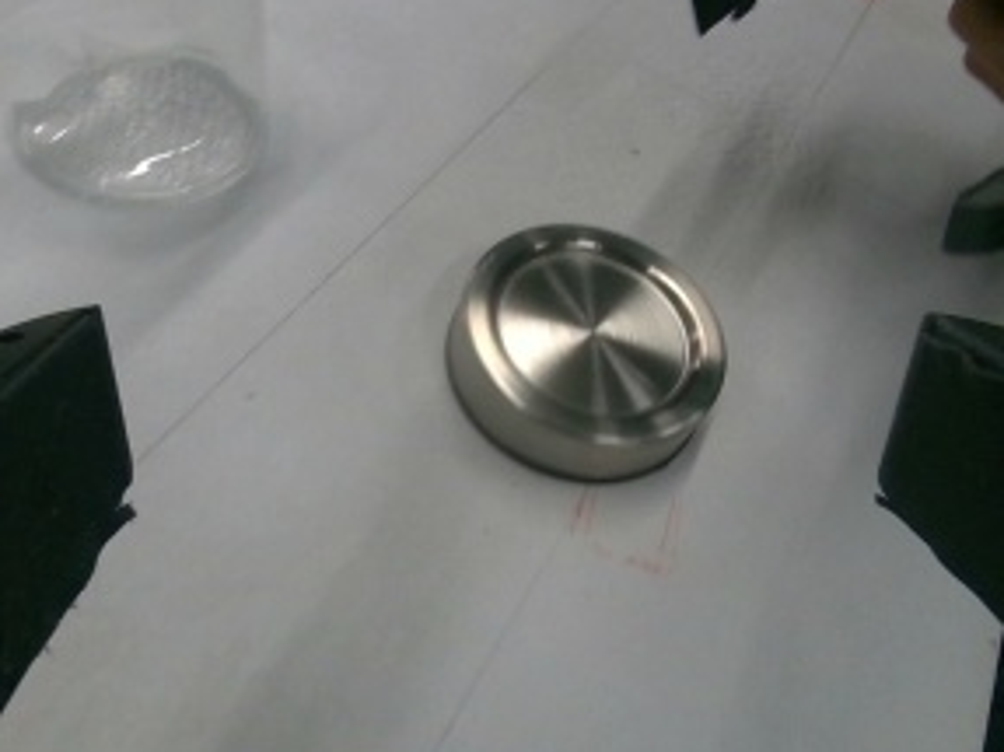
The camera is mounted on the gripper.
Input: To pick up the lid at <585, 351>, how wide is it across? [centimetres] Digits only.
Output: 6.9
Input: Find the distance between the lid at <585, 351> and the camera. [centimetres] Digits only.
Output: 19.4
